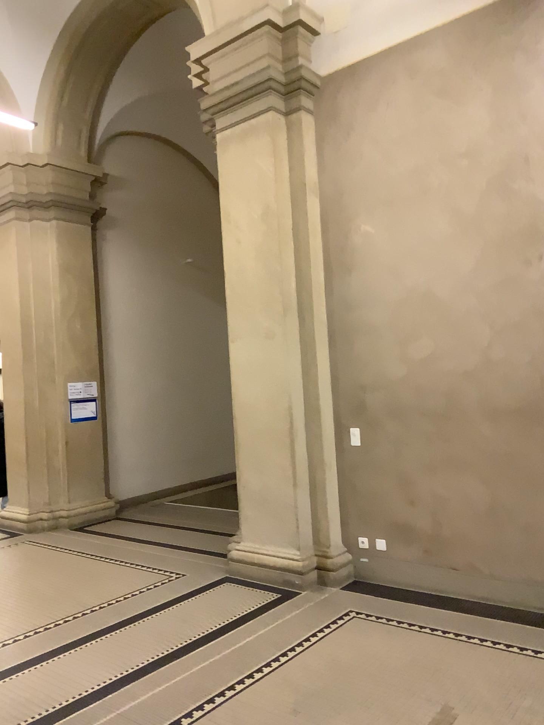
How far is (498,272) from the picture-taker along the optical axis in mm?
4211

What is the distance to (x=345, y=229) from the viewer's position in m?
4.99

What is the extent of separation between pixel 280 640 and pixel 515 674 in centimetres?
137

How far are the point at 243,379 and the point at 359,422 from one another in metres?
1.01

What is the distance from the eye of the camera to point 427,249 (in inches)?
179

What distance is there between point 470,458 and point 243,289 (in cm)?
220

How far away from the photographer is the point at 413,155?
181 inches

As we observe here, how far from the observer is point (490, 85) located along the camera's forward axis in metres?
4.22

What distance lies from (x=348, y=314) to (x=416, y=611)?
2.29 metres

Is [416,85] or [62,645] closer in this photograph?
[62,645]

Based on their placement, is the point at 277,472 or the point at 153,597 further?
the point at 277,472

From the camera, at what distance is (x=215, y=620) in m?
4.13

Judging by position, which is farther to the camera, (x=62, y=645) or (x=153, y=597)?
(x=153, y=597)

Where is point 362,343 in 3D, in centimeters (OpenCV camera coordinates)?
(75, -10, 490)

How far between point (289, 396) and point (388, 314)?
1046mm

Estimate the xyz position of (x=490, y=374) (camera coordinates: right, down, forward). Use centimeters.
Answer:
(155, 14, 427)

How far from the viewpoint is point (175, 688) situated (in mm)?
3256

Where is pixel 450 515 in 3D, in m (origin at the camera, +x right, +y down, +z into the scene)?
(1.33, 1.19, 4.46)

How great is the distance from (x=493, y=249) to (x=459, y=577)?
7.81 ft

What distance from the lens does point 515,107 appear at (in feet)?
13.5

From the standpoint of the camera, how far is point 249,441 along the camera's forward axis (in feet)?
16.3
